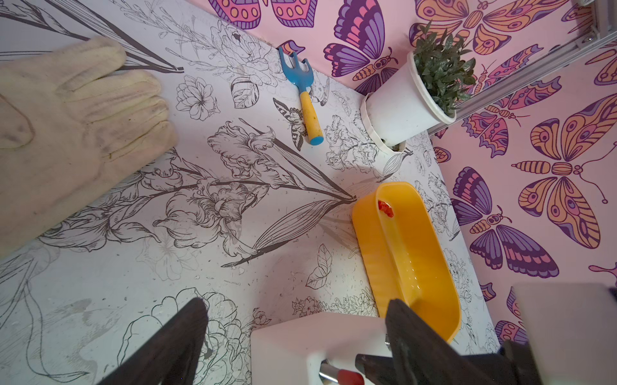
> how much to move the arm left or right and up or down so it lines up with the yellow handle
Reply in plain English.
Relative to where the gripper currently aims, the yellow handle lies 28 millimetres to the right and 5 millimetres up.
